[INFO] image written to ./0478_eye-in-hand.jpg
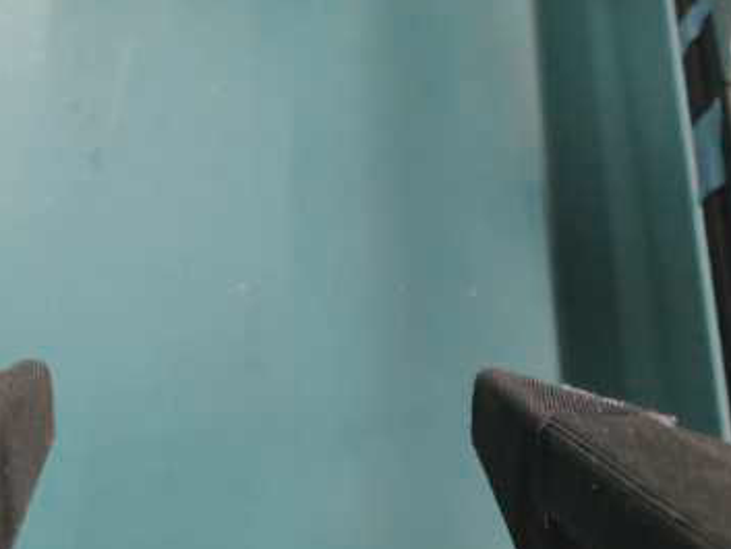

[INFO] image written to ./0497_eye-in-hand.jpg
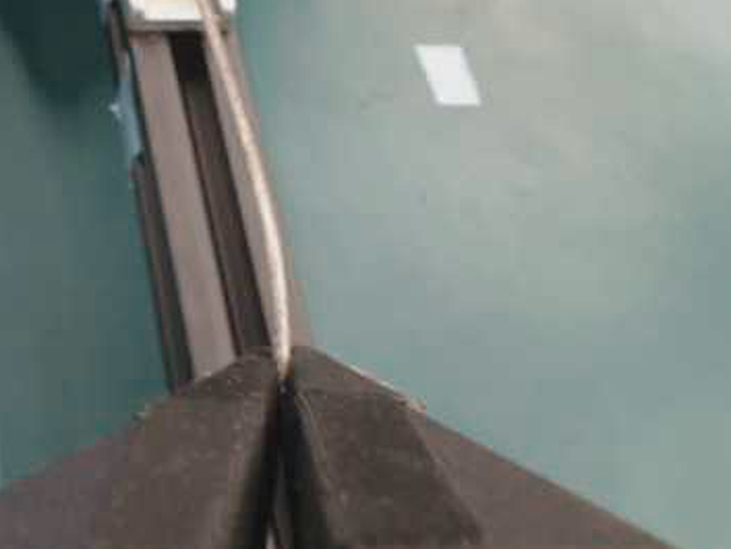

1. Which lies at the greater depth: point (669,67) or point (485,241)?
Probably point (669,67).
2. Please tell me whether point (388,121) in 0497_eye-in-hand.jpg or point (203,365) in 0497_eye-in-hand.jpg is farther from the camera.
The farther one is point (388,121) in 0497_eye-in-hand.jpg.
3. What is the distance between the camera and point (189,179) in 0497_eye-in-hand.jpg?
Its depth is about 211 millimetres.
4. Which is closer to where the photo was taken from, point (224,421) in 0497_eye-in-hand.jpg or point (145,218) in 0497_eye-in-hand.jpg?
point (224,421) in 0497_eye-in-hand.jpg
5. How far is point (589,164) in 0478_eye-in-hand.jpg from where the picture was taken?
It's 305 millimetres away.
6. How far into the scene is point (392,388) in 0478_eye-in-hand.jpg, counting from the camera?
Looks like 271 millimetres.
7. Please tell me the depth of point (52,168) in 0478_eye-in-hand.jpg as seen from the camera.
283 millimetres, roughly.
